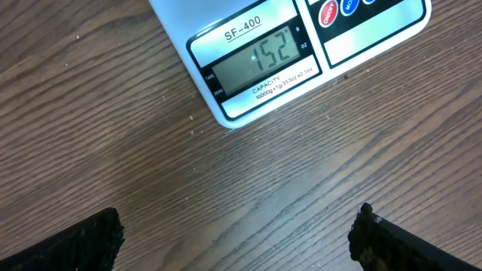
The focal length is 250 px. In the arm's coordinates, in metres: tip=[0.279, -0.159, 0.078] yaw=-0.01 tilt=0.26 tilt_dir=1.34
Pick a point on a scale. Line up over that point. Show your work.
Scale: at (263, 49)
Where the gripper would land: (233, 158)
Gap right in the image ≈ 0.016 m
Gap up in the image ≈ 0.074 m
Image right, in the arm's axes = (cos(yaw), sin(yaw)) = (cos(-0.01), sin(-0.01)) = (1.000, -0.010)
Image up, in the arm's axes = (-sin(yaw), cos(yaw)) = (0.010, 1.000)
Move = gap right × image right + gap up × image up = 0.016 × (1.000, -0.010) + 0.074 × (0.010, 1.000) = (0.017, 0.074) m
New position = tip + move = (0.279, -0.159) + (0.017, 0.074) = (0.296, -0.085) m
Length of the move = √(0.017² + 0.074²) = 0.076 m
Lined up already (within 0.02 m)? 0.076 ≥ 0.02, so no
